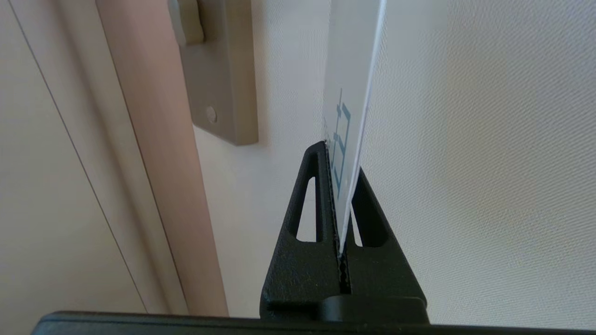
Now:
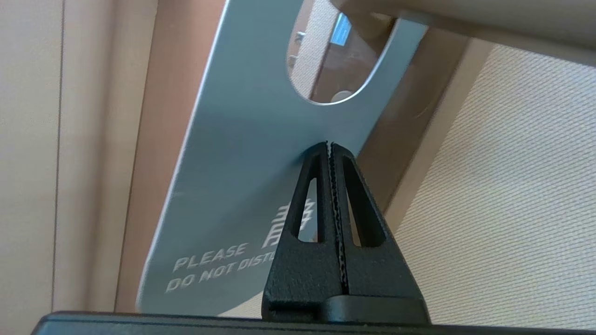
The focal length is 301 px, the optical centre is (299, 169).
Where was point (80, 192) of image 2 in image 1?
[86, 149]
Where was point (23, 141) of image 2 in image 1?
[27, 119]
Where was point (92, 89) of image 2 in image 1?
[54, 67]
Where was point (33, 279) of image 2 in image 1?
[85, 219]
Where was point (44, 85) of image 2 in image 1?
[20, 74]
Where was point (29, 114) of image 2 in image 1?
[21, 99]
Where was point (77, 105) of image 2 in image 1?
[50, 83]
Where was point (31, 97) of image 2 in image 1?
[15, 85]
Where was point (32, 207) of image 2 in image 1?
[58, 167]
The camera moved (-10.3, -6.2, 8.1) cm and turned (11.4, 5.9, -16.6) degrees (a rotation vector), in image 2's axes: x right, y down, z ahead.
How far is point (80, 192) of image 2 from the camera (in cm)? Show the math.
Match in image 1: (86, 149)
Lens distortion: small
With the camera's turn undone = (86, 149) rotated by (-11.4, -5.9, 16.6) degrees = (47, 140)
Parallax in y = 140 - 192 = -52 px
Pixels from centre = 140 - 169 = -29 px
Depth = (focal length * move down - pixels from centre * move ahead) / parallax = (301 * (-6.2) - (-29) * 8.1) / (-52) = (-1866.2 - (-234.9)) / (-52) = -1631.3 / (-52) = 31.4 cm
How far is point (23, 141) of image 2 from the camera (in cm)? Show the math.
Match in image 1: (27, 119)
Lens distortion: small
With the camera's turn undone = (27, 119) rotated by (-11.4, -5.9, 16.6) degrees = (-2, 92)
Parallax in y = 92 - 141 = -49 px
Pixels from centre = 92 - 169 = -77 px
Depth = (focal length * move down - pixels from centre * move ahead) / parallax = (301 * (-6.2) - (-77) * 8.1) / (-49) = (-1866.2 - (-623.7)) / (-49) = -1242.5 / (-49) = 25.4 cm
